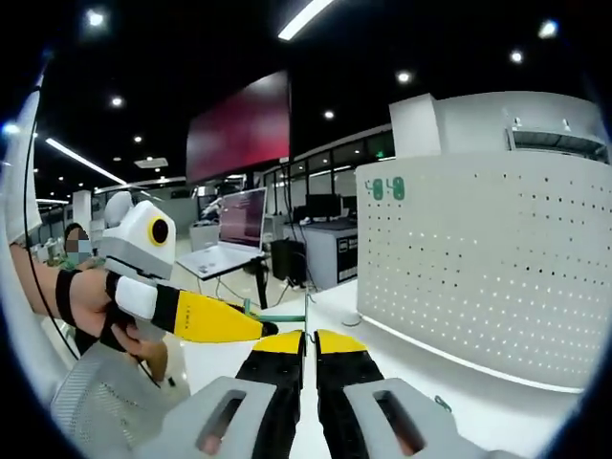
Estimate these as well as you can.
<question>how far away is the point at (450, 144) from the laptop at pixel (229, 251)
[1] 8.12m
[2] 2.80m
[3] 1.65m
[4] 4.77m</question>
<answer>2</answer>
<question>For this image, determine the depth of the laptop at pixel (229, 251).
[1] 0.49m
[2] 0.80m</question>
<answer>2</answer>
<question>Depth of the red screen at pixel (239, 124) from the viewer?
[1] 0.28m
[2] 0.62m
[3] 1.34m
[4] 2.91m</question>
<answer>2</answer>
